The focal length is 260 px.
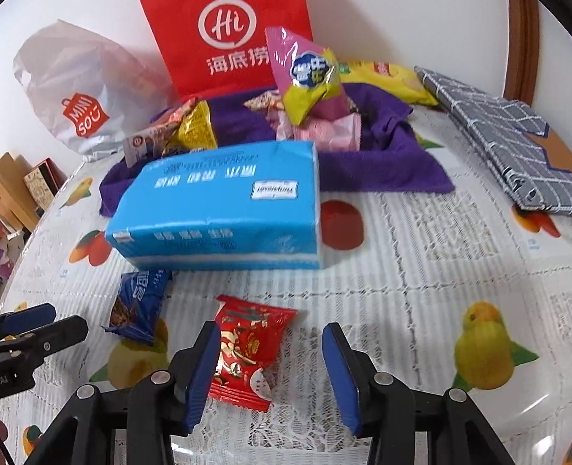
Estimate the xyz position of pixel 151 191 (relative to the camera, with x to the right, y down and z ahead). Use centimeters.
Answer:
(-9.8, -3.2, 17.2)

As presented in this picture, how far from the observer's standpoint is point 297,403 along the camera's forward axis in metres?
0.121

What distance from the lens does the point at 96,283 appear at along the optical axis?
0.203 metres

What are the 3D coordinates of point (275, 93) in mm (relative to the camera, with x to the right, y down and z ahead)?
(-10, -151, 254)

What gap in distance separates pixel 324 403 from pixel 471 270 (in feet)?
0.472

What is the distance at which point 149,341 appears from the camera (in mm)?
150

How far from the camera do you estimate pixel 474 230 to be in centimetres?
18.2

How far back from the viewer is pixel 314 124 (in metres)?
0.239

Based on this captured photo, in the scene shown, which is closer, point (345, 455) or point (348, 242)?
point (345, 455)

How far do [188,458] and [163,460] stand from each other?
0.104 metres

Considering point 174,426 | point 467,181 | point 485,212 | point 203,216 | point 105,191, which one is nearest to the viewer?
point 174,426

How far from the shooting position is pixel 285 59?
209 mm

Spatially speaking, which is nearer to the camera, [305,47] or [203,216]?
[203,216]

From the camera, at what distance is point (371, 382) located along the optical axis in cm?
6.9

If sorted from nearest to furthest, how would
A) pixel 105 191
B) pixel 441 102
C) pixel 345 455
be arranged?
1. pixel 345 455
2. pixel 105 191
3. pixel 441 102

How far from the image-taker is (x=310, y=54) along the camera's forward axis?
20.1 centimetres

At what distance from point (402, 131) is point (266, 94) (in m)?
0.147

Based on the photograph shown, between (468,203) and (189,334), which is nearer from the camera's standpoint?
(189,334)

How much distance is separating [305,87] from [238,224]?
0.153 meters

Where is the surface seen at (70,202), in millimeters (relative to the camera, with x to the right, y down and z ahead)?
(-355, -62, 321)

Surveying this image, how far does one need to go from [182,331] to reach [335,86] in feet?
0.807

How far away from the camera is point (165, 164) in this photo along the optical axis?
0.193 meters

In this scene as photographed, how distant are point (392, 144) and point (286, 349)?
0.205 meters
